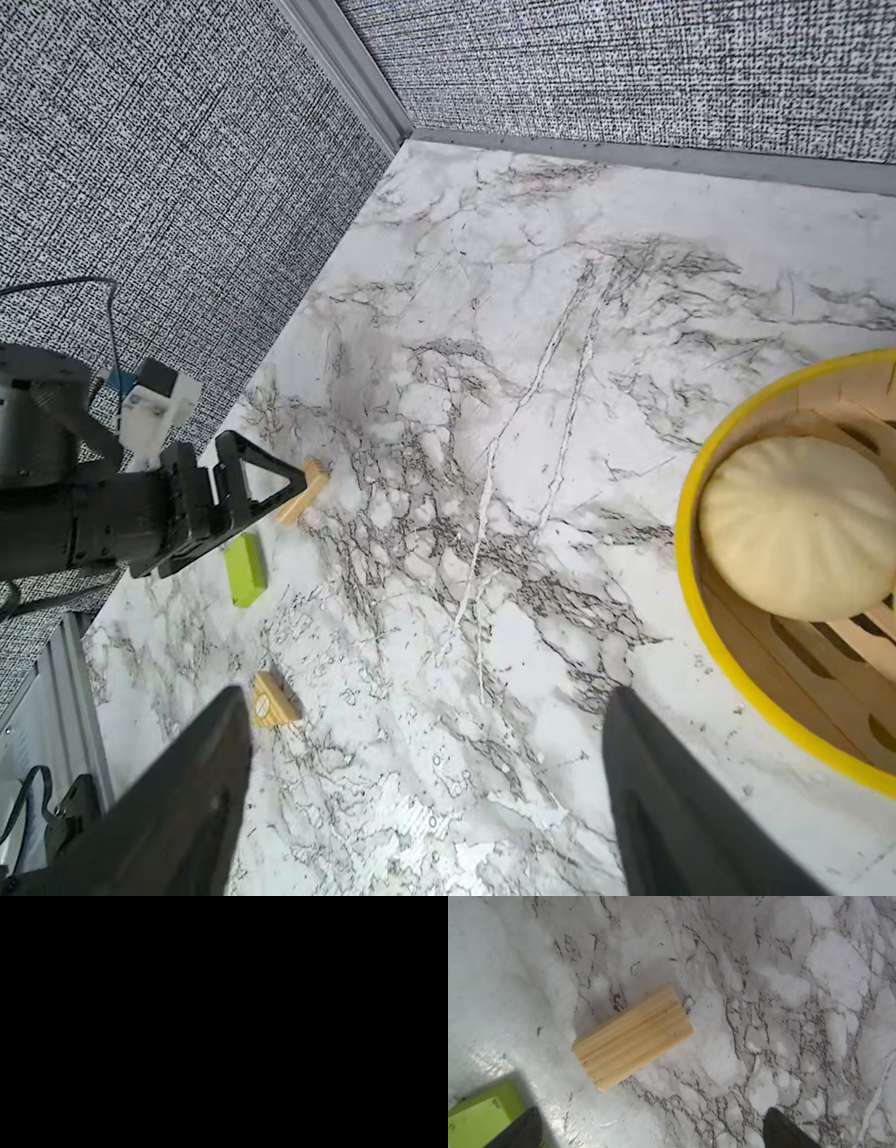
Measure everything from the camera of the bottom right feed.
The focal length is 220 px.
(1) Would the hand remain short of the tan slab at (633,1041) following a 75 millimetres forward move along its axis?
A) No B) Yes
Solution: A
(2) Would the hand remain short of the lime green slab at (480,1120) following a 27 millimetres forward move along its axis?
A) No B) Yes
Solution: A
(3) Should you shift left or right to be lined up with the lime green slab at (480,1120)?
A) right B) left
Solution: B
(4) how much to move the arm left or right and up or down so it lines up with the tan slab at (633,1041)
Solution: left by 8 millimetres, up by 12 millimetres
